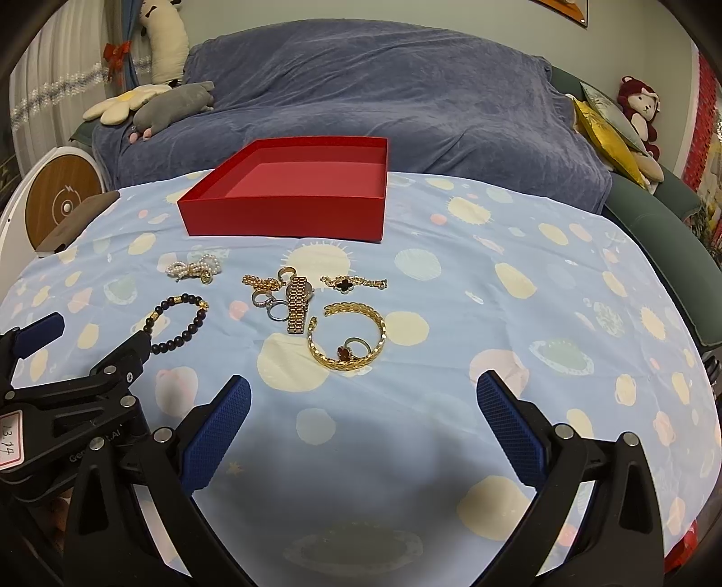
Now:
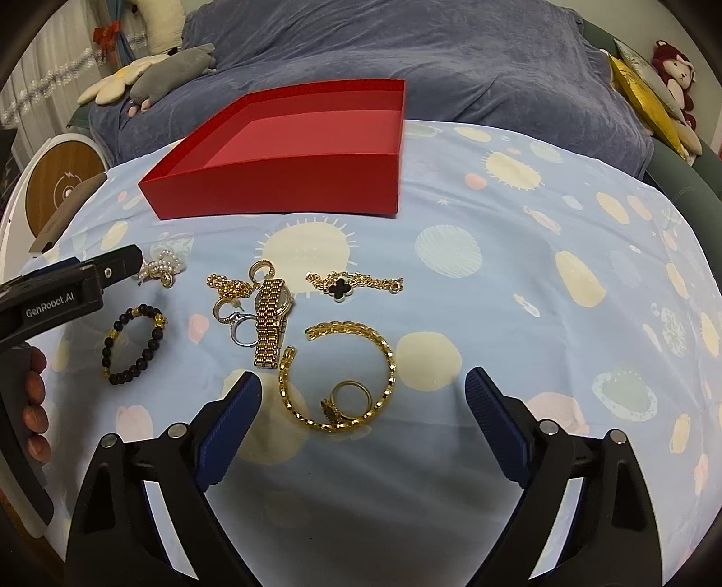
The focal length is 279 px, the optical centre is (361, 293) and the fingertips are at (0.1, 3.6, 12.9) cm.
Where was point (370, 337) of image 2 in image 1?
[367, 312]
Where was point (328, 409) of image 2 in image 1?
[343, 352]
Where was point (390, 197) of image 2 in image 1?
[377, 229]
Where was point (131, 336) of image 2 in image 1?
[172, 317]
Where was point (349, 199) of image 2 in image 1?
[346, 229]
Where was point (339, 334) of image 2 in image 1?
[345, 311]
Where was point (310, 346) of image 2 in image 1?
[326, 318]
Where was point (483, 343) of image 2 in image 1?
[444, 319]
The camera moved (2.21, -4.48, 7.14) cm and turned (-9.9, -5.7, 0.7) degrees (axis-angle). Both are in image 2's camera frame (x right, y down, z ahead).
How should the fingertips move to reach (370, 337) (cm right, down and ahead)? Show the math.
Match in image 1: (367, 312)
Lens distortion: small
With the camera's turn undone = (367, 312) rotated by (9.9, 5.7, -0.7) degrees = (395, 263)
Parallax in y = 263 - 337 = -74 px
Pixels from centre = 263 - 293 = -30 px
Depth = (focal length * move down - pixels from centre * move ahead) / parallax = (279 * (-4.48) - (-30) * 7.14) / (-74) = (-1249.92 - (-214.2)) / (-74) = -1035.72 / (-74) = 14.0 cm
Right of the camera = (x - centre x) * depth / focal length = (370 - 361) * 14.0 / 279 = 0.5 cm
Down from the camera = (y - centre y) * depth / focal length = (337 - 293) * 14.0 / 279 = 2.2 cm
From the fingertips = (right, down, depth) - fingertips = (0.5, 2.2, 14.0) - (0.1, 3.6, 12.9) = (0.4, -1.4, 1.1) cm
Between the fingers? maybe
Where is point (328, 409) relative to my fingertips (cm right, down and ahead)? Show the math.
Match in image 1: (343, 352)
Lens distortion: small
With the camera's turn undone = (343, 352) rotated by (9.9, 5.7, -0.7) degrees = (371, 303)
Parallax in y = 303 - 409 = -106 px
Pixels from centre = 303 - 293 = 10 px
Depth = (focal length * move down - pixels from centre * move ahead) / parallax = (279 * (-4.48) - 10 * 7.14) / (-106) = (-1249.92 - 71.4) / (-106) = -1321.32 / (-106) = 12.5 cm
Right of the camera ≈ -1.6 cm
Down from the camera ≈ 5.6 cm
From the fingertips = (right, down, depth) - fingertips = (-1.6, 5.6, 12.5) - (0.1, 3.6, 12.9) = (-1.7, 2.0, -0.4) cm
Between the fingers? maybe
